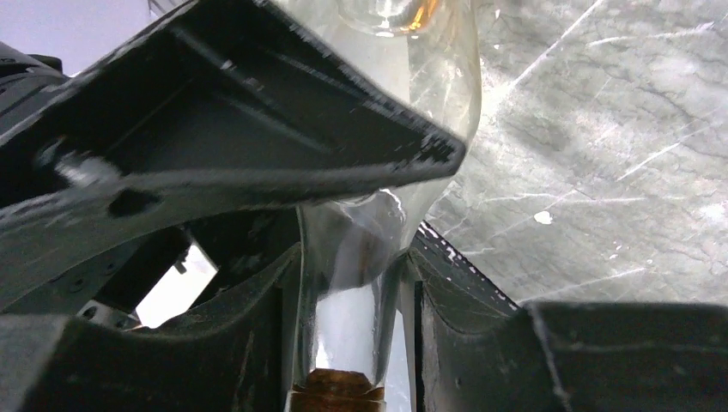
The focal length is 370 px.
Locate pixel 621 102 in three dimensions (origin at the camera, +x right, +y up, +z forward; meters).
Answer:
(0.124, 0.050, 0.183)

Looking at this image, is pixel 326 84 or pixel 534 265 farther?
pixel 534 265

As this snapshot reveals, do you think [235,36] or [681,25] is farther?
[681,25]

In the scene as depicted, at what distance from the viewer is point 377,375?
121 mm

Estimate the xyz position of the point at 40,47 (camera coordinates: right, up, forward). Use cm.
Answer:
(-50.5, 24.0, 56.4)

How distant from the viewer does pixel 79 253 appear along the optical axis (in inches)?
3.10

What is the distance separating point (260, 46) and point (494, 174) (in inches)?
7.30

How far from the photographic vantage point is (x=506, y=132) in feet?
0.765

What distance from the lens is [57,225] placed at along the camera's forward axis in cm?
7.0

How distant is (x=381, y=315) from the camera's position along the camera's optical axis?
0.121m

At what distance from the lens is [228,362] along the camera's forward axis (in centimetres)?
6.5

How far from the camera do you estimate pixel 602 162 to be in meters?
0.198

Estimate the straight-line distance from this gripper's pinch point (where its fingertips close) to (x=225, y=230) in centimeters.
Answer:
6.5

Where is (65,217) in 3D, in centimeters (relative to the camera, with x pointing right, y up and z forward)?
(-5.8, -0.3, 7.0)

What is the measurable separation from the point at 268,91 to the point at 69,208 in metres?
0.050

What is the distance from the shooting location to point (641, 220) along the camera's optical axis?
0.193 metres

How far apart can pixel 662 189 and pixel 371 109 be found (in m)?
0.166

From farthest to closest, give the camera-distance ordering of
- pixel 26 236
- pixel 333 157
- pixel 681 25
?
pixel 681 25, pixel 333 157, pixel 26 236

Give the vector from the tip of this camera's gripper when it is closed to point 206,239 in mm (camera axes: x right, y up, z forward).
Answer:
(-65, 4, 11)

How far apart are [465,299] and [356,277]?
4.1cm

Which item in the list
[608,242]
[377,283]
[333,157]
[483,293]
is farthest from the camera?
[483,293]

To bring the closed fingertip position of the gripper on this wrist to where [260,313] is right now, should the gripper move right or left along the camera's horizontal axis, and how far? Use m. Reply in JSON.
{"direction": "left", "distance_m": 0.019}

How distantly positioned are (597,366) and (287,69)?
10.0 cm

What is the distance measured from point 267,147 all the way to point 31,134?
1.82 inches

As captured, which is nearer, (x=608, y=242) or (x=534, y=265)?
(x=608, y=242)

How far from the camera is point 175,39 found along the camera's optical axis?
0.091 meters

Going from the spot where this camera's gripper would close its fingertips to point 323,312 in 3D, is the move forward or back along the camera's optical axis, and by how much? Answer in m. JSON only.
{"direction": "back", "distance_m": 0.029}
